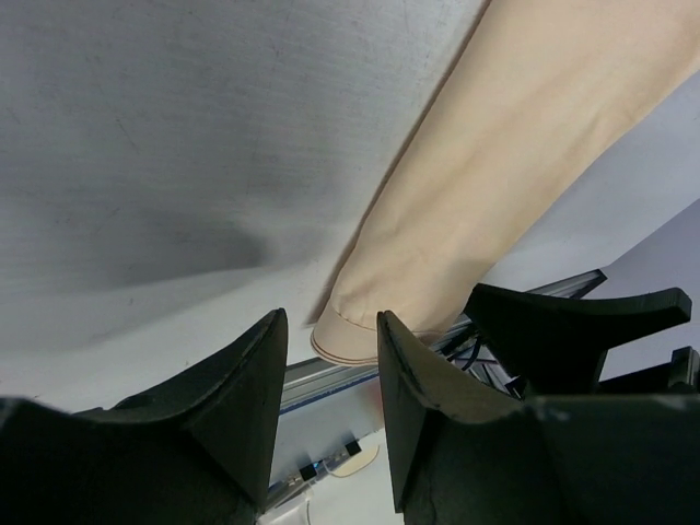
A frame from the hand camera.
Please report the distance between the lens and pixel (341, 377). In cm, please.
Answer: about 37.6 cm
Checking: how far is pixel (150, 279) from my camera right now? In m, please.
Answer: about 0.133 m
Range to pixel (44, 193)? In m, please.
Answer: about 0.091 m
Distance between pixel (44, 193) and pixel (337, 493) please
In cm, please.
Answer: about 269.6 cm
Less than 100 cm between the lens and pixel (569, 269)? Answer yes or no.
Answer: yes
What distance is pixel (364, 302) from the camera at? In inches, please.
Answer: about 7.7 in
